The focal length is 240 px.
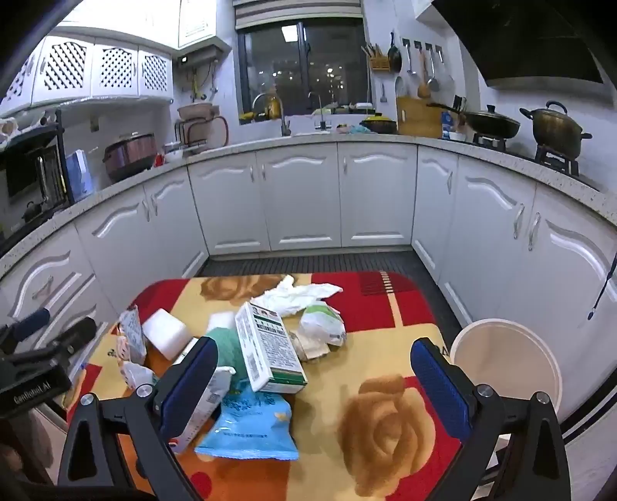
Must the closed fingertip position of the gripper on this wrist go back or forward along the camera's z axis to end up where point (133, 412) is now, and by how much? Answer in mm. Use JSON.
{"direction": "back", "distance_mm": 79}

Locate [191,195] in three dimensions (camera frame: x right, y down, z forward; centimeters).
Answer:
(-71.2, -47.5, 125.8)

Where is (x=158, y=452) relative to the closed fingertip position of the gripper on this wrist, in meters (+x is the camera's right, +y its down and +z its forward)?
(-0.040, 0.009, -0.091)

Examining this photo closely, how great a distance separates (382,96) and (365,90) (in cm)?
16.5

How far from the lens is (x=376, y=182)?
1.238 meters

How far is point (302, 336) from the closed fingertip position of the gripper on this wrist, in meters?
0.145

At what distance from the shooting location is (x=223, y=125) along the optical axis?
58.68 inches

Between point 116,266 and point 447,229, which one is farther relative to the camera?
point 447,229

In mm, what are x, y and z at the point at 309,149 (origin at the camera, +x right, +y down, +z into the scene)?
(-1, -672, 1155)

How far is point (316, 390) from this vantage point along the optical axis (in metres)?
0.242

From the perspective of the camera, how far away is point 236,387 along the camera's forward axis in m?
0.210

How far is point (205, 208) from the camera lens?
4.348 ft

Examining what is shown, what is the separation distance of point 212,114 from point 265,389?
6.285ft

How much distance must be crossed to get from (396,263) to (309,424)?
1.307m

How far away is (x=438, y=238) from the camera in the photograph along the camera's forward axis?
1.031 meters

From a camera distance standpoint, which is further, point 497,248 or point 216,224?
point 216,224

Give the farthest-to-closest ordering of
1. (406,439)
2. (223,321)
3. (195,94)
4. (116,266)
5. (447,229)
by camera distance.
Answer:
(195,94) > (447,229) > (116,266) > (223,321) > (406,439)

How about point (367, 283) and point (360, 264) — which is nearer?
point (367, 283)

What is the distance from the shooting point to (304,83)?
1.424m

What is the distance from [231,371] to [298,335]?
0.094 meters

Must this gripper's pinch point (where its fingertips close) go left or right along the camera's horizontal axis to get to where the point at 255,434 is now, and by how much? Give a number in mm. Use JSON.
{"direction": "left", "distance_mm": 45}

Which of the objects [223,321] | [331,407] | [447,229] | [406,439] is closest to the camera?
[406,439]

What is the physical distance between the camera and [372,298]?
37.2cm

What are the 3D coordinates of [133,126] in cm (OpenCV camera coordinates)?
(-116.5, -97.9, 101.6)

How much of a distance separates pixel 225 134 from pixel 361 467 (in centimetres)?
197.9

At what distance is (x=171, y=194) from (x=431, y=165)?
52.85 inches

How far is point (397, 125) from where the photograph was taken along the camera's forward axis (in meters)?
1.248
